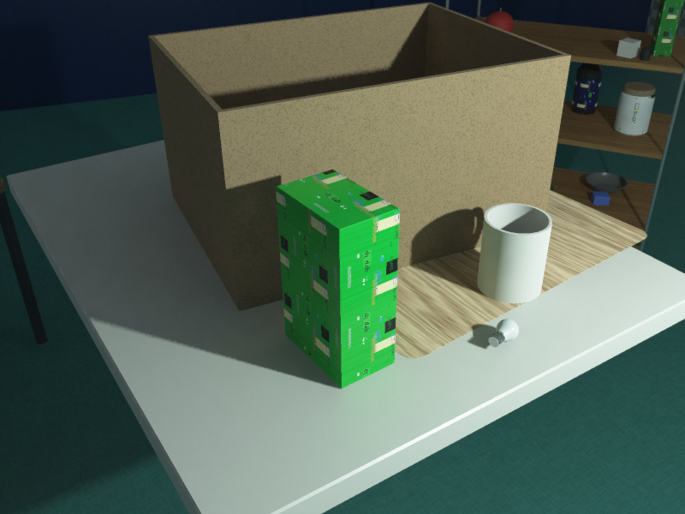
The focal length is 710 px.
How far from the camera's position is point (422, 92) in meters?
0.72

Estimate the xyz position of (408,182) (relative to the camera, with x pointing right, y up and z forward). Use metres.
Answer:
(0.072, 0.080, 0.765)

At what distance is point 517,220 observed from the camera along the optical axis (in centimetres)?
77.9

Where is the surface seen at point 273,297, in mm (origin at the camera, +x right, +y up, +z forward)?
(-74, -44, 762)

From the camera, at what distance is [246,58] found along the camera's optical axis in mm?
928

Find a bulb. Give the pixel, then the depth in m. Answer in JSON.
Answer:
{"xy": [503, 332], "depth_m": 0.689}

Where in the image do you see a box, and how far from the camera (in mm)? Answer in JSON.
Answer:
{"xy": [339, 274], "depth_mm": 582}

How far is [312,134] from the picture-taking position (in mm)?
687

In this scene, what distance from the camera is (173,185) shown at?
37.65 inches

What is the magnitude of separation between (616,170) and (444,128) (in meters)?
2.17

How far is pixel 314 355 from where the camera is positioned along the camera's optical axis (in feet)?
2.20

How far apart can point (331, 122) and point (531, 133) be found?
254mm

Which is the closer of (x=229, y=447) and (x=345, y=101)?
(x=229, y=447)

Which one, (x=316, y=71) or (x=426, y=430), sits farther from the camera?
(x=316, y=71)

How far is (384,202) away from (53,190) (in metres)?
0.60

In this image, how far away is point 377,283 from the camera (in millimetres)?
613

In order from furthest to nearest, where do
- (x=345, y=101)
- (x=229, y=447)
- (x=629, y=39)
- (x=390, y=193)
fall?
(x=629, y=39)
(x=390, y=193)
(x=345, y=101)
(x=229, y=447)

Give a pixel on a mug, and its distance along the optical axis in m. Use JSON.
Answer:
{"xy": [514, 253], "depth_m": 0.726}

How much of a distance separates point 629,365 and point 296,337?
51.33 inches

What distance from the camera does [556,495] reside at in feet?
4.63
